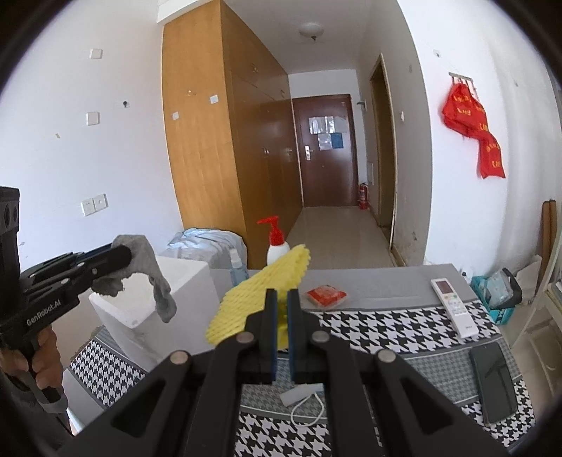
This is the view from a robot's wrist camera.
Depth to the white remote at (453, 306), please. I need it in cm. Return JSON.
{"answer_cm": 32.2}
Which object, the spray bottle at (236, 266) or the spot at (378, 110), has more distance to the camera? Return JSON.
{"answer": "spot at (378, 110)"}
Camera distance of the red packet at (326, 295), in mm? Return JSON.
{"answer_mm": 438}
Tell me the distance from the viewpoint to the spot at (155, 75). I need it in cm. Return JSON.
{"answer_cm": 112.3}
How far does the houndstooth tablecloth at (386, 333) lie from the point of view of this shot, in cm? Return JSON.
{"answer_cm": 33.8}
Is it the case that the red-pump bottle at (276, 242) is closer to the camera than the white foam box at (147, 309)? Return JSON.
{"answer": false}
